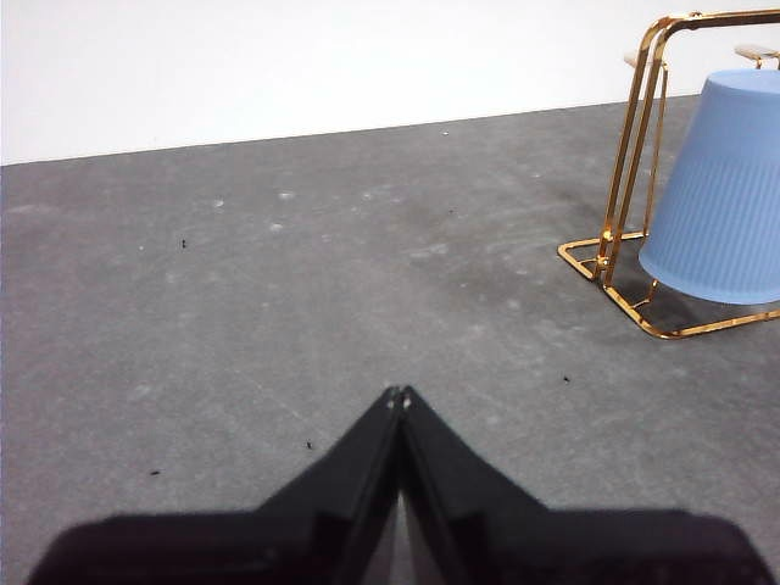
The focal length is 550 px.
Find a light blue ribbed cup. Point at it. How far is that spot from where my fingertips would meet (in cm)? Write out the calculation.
Where the fingertips would meet: at (398, 404), depth: about 13.3 cm
Light blue ribbed cup: at (711, 246), depth: about 28.9 cm
Forward = object depth - fingertip depth = 28.9 - 13.3 = 15.6 cm
Right of the fingertips: about 16.2 cm
Down from the fingertips: about -5.1 cm
Straight-line distance = sqrt(forward^2 + right^2 + down^2) = sqrt(15.6^2 + 16.2^2 + (-5.1)^2) = 23.1 cm
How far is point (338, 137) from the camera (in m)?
0.69
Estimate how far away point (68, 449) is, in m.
0.27
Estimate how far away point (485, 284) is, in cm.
39.4
